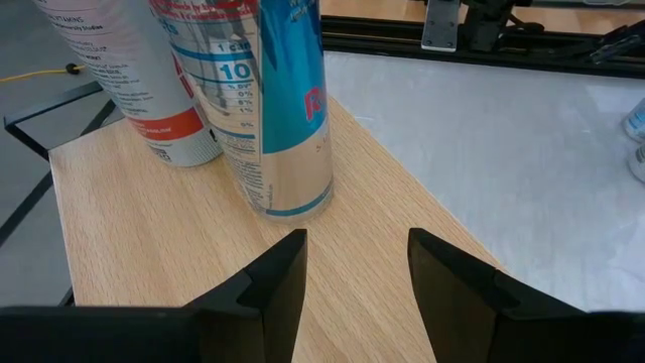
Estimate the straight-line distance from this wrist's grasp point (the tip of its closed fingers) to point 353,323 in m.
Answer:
0.066

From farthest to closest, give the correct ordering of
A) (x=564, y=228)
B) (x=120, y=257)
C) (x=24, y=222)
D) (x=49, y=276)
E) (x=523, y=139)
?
1. (x=24, y=222)
2. (x=49, y=276)
3. (x=523, y=139)
4. (x=564, y=228)
5. (x=120, y=257)

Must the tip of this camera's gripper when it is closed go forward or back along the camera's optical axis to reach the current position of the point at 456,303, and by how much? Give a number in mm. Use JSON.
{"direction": "back", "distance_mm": 37}

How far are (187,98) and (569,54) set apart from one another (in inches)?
20.42

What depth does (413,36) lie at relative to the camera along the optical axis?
51.3cm

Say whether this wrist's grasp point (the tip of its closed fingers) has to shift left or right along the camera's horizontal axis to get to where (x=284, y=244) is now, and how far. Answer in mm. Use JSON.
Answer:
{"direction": "left", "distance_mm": 21}

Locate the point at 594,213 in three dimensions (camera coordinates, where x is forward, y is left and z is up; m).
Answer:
(0.337, -0.281, -0.030)

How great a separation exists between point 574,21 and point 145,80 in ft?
2.127

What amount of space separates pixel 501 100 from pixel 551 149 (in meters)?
0.094

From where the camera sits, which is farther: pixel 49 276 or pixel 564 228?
pixel 49 276

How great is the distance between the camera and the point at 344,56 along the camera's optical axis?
1.672 feet

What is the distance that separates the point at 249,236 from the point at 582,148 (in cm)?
40.8

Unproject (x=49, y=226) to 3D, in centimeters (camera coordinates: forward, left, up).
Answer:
(133.4, 114.0, -17.2)

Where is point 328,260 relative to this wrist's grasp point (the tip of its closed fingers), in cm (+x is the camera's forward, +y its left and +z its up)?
(6.5, 0.9, -2.1)

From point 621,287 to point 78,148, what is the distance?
0.467 metres

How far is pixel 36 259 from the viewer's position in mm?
1252

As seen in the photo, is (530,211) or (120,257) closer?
(120,257)

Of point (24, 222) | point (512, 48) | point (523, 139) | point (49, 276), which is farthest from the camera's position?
point (24, 222)

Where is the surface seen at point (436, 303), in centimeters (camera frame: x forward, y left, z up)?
(8.3, -2.8, -3.0)

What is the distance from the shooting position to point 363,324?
0.508 feet

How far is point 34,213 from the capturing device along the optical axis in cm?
137.7

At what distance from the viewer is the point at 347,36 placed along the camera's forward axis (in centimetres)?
52.2

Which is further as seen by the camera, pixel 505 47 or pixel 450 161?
pixel 505 47

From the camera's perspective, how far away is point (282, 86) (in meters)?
0.115

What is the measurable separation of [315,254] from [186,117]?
0.103m

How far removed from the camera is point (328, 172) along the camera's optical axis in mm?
171

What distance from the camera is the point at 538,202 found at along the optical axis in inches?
13.72
